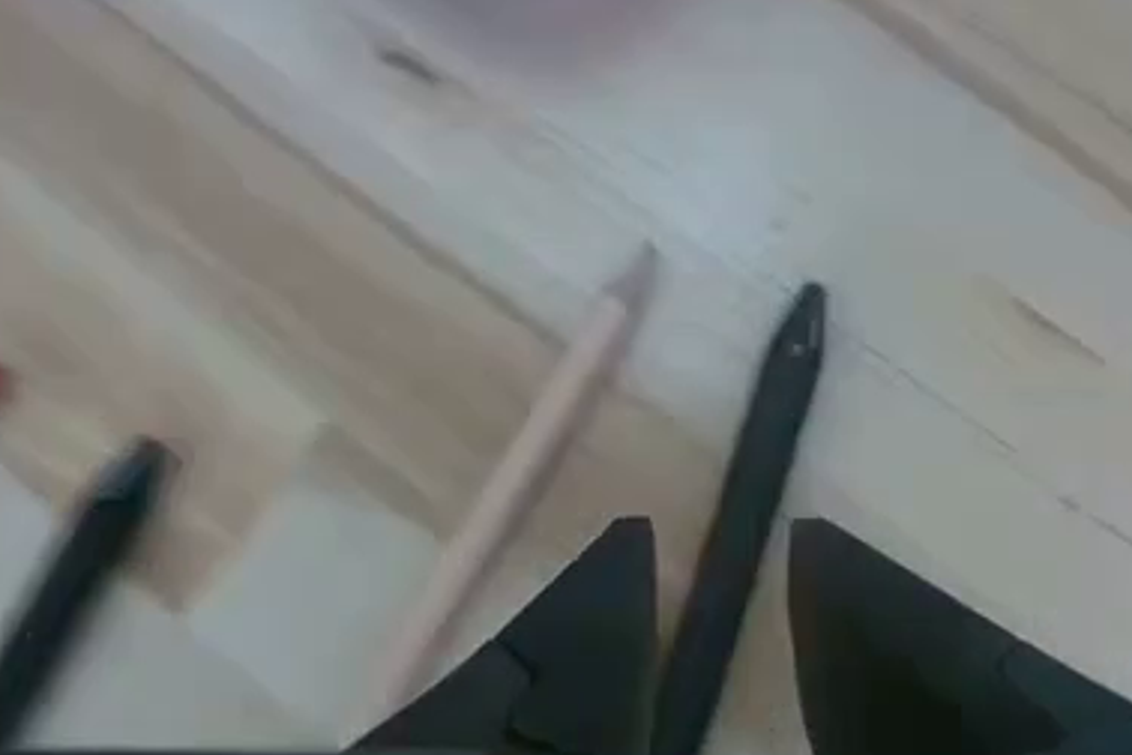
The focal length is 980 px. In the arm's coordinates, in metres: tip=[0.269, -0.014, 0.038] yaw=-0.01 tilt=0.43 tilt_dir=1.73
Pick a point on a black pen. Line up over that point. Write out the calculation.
Black pen: at (747, 483)
Going straight down, the gripper lands at: (713, 514)
Offset right in the image ~ 0.006 m
Offset up in the image ~ 0.006 m
Image right, in the arm's axes = (cos(yaw), sin(yaw)) = (cos(-0.01), sin(-0.01)) = (1.000, -0.010)
Image up, in the arm's axes = (-sin(yaw), cos(yaw)) = (0.010, 1.000)
Move = offset right * image right + offset up * image up = 0.006 * (1.000, -0.010) + 0.006 * (0.010, 1.000) = (0.006, 0.006) m
Target = tip + move = (0.269, -0.014) + (0.006, 0.006) = (0.275, -0.008) m
Length of the move = sqrt(0.006**2 + 0.006**2) = 0.008 m
Lined up already (within 0.02 m)? 0.008 < 0.02, so yes
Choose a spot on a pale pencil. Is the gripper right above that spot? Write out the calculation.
Pale pencil: at (540, 453)
Going straight down, the gripper lands at: (713, 514)
Offset right in the image ~ -0.030 m
Offset up in the image ~ 0.011 m
Image right, in the arm's axes = (cos(yaw), sin(yaw)) = (cos(-0.01), sin(-0.01)) = (1.000, -0.010)
Image up, in the arm's axes = (-sin(yaw), cos(yaw)) = (0.010, 1.000)
Move = offset right * image right + offset up * image up = -0.030 * (1.000, -0.010) + 0.011 * (0.010, 1.000) = (-0.030, 0.011) m
Target = tip + move = (0.269, -0.014) + (-0.030, 0.011) = (0.239, -0.003) m
Length of the move = sqrt((-0.030)**2 + 0.011**2) = 0.032 m
Lined up (within 0.02 m)? 0.032 >= 0.02, so no
